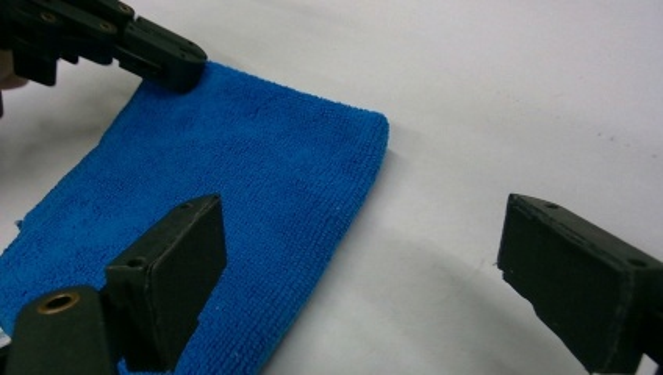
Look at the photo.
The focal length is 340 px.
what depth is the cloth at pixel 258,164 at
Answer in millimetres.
About 166 mm.

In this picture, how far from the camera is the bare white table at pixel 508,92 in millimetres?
169 mm or so.

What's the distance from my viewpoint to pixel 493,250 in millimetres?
It's roughly 129 mm from the lens.

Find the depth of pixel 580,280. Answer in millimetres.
65 mm from the camera.

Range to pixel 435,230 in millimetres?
I'd say 139 mm.

